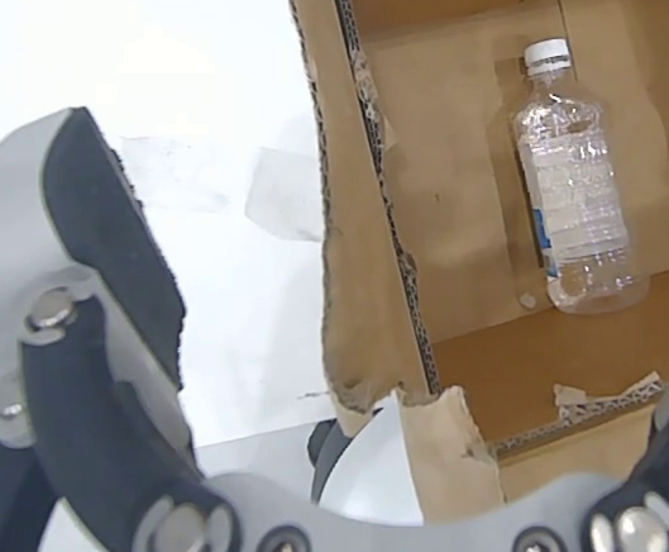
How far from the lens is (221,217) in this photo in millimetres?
417

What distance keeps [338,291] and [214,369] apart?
0.293 metres

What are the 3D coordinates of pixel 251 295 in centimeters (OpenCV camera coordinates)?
(-5.5, 1.2, 42.6)

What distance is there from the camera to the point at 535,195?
391 mm

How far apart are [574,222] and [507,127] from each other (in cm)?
8.5

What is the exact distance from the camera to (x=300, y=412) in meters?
0.440

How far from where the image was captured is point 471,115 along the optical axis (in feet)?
1.358

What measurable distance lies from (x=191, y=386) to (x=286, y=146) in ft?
0.551

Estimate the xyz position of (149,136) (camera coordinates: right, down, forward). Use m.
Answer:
(-0.122, -0.091, 0.405)

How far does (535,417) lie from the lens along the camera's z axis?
0.957 ft

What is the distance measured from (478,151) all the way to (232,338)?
0.210m

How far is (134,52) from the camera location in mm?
396

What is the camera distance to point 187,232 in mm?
417

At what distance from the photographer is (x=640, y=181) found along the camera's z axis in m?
0.430

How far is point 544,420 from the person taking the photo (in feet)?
0.935

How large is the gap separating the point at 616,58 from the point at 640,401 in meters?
0.265

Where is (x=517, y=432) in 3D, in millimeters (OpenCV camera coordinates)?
(82, 70, 283)

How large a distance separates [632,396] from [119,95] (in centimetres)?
35.1
